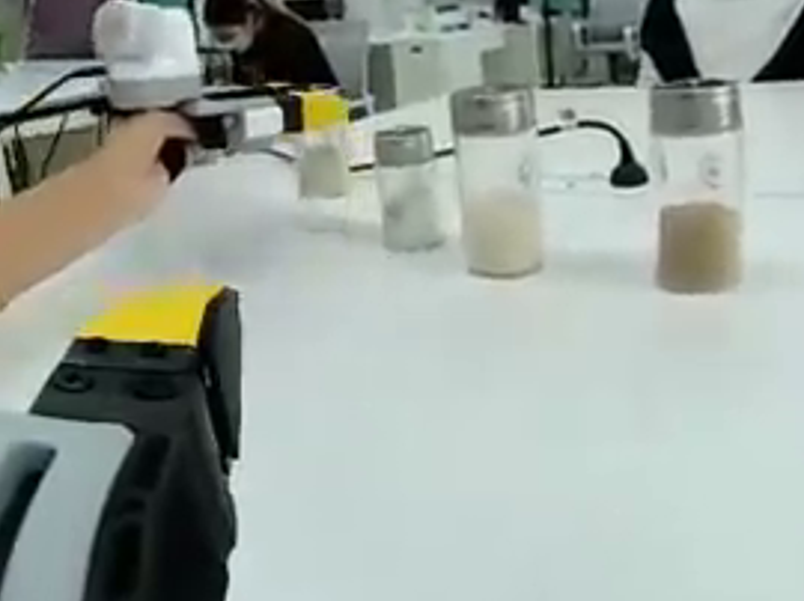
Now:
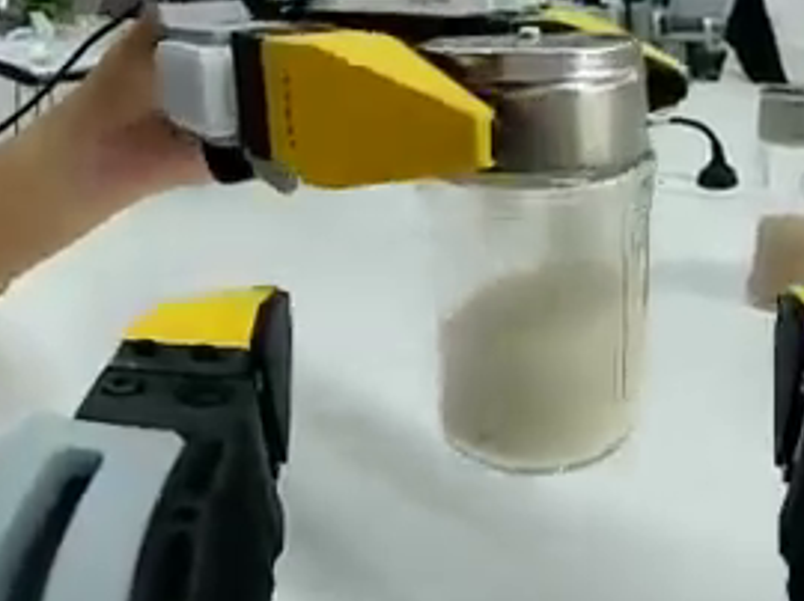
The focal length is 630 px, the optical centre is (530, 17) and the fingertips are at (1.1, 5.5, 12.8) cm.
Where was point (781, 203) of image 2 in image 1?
[682, 192]
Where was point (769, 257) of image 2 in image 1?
[673, 244]
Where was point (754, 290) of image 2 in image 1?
[662, 275]
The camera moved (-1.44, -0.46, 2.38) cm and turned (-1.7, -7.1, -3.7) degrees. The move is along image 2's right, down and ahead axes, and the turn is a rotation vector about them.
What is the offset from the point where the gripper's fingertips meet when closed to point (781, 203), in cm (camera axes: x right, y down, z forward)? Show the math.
In image 1: (682, 192)
Lens distortion: too large to triangulate
Depth ≈ 30.7 cm
Right of the camera ≈ 13.4 cm
Down from the camera ≈ 10.0 cm
Offset = (right, down, depth) − fingertips = (13.4, 10.0, 30.7) − (1.1, 5.5, 12.8) = (12.3, 4.5, 17.9) cm
Between the fingers? no
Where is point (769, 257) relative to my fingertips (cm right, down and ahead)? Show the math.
In image 1: (673, 244)
Lens distortion: too large to triangulate
Depth ≈ 31.1 cm
Right of the camera ≈ 13.2 cm
Down from the camera ≈ 13.2 cm
Offset = (right, down, depth) − fingertips = (13.2, 13.2, 31.1) − (1.1, 5.5, 12.8) = (12.1, 7.7, 18.3) cm
Between the fingers? no
